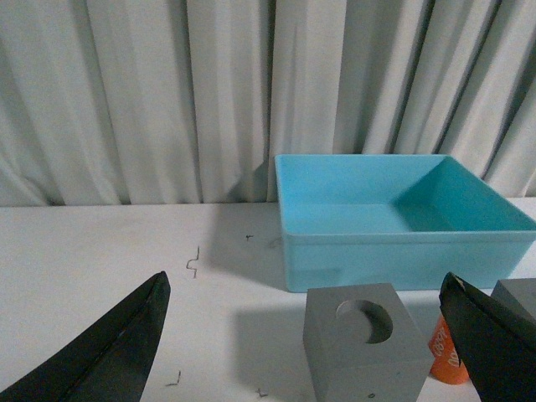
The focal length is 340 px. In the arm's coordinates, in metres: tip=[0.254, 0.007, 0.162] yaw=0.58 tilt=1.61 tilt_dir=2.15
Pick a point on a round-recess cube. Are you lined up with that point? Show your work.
Round-recess cube: at (364, 348)
Where the gripper would land if lowered straight down: below the picture
Offset right in the picture ≈ 0.078 m
Offset up in the picture ≈ 0.112 m
Picture right, in the arm's axes = (cos(yaw), sin(yaw)) = (cos(0.58), sin(0.58)) = (0.836, 0.548)
Picture up, in the arm's axes = (-sin(yaw), cos(yaw)) = (-0.548, 0.836)
Move = offset right · picture right + offset up · picture up = 0.078 · (0.836, 0.548) + 0.112 · (-0.548, 0.836) = (0.004, 0.136) m
Goal = tip + move = (0.254, 0.007) + (0.004, 0.136) = (0.258, 0.143) m
Distance to move = √(0.004² + 0.136²) = 0.136 m
Lined up (within 0.02 m)? 0.136 ≥ 0.02, so no
